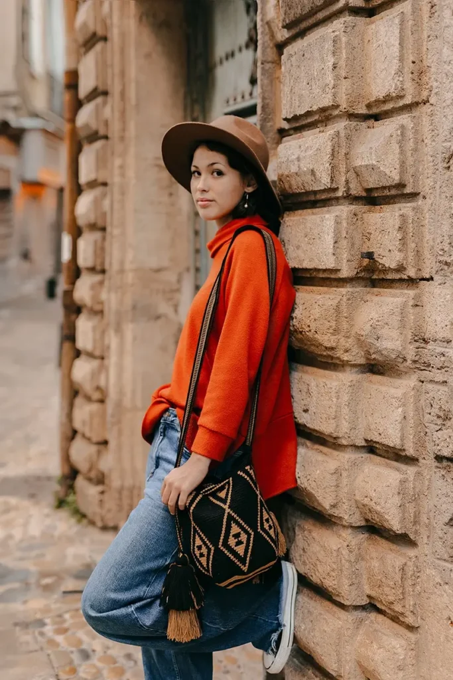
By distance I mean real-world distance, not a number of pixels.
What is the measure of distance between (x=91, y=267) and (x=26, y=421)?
3.62 m

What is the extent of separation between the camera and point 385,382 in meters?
2.22

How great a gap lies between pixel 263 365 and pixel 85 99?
337 centimetres

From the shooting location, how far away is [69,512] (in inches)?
210

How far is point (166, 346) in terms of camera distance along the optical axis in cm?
488

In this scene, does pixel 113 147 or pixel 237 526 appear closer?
pixel 237 526

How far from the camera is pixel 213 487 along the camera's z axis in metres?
2.21

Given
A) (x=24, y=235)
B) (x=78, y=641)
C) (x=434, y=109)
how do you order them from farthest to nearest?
(x=24, y=235)
(x=78, y=641)
(x=434, y=109)

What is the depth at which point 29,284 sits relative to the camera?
68.9 ft

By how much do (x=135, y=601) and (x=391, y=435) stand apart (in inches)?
35.2

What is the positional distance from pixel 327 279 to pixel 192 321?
0.42 meters

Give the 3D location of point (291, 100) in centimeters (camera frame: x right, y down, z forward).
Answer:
(20, -74, 248)

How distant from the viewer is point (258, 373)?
233cm

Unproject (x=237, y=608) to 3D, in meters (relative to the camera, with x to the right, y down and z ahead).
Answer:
(0.03, 0.82, 2.43)

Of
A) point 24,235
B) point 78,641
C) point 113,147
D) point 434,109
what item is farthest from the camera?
point 24,235

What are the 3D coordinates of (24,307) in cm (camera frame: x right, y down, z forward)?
(-491, -80, 1941)

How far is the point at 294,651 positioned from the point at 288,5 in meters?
2.07

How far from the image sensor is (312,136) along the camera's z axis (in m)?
2.37

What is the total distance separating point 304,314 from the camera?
2428 mm

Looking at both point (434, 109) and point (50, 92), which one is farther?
point (50, 92)

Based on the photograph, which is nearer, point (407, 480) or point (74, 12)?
point (407, 480)

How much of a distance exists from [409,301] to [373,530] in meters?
0.68

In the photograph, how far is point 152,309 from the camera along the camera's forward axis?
4.84 metres
